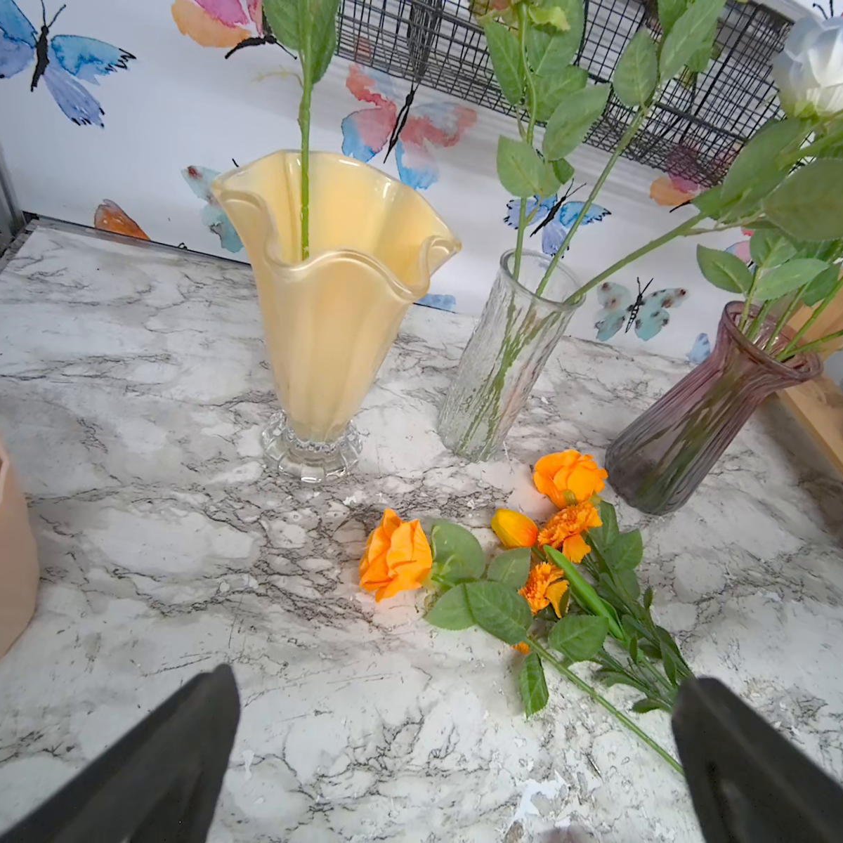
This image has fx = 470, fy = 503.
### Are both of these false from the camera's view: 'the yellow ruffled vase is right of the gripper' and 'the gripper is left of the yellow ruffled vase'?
yes

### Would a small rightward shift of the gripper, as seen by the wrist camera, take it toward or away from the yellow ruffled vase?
away from

